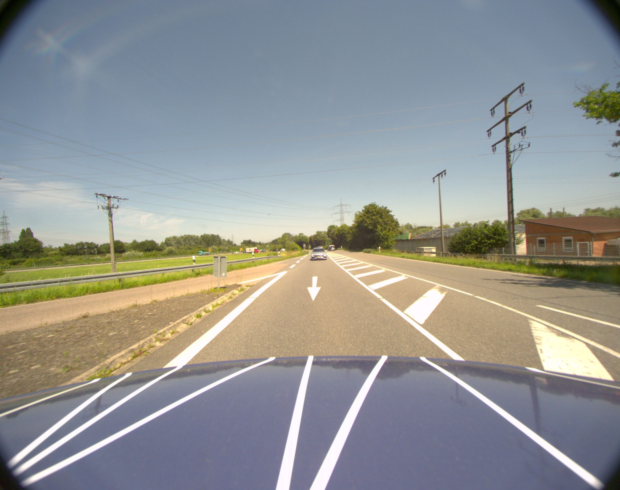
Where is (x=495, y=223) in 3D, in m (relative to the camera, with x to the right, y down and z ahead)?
(20.45, -2.69, 24.17)

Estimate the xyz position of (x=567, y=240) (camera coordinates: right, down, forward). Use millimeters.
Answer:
(30946, -884, 26265)

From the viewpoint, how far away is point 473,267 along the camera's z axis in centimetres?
1292

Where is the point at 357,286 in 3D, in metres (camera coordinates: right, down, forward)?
(1.84, 1.55, 8.67)

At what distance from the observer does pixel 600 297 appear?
5931 millimetres

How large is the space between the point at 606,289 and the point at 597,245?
28009 millimetres

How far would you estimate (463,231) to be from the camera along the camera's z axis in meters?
28.0

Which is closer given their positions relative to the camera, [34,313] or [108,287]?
[34,313]

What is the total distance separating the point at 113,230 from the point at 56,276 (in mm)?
17829

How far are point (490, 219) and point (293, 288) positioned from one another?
26.8 metres

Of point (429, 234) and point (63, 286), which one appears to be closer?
point (63, 286)

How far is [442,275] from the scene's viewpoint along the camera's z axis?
35.4 feet

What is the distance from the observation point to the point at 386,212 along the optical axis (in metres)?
37.9

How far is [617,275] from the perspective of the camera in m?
7.67

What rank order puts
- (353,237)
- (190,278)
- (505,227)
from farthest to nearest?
(353,237) → (505,227) → (190,278)

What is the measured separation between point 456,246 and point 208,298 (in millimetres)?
30280

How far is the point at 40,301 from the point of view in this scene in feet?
27.0

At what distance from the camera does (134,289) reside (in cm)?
1059

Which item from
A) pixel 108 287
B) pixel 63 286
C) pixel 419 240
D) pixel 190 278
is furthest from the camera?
pixel 419 240

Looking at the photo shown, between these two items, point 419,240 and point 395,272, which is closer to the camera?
point 395,272

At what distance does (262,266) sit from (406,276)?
13729 mm

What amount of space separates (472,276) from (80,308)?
1550 cm

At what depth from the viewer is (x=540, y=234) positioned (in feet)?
93.2
